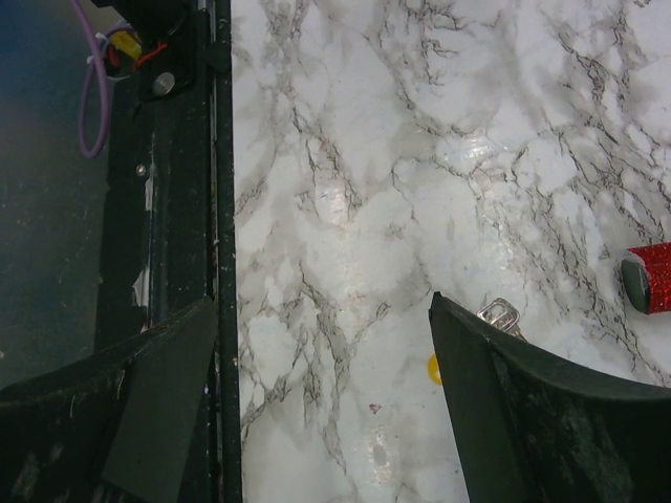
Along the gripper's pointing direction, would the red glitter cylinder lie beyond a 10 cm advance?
No.
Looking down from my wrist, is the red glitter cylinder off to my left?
No.
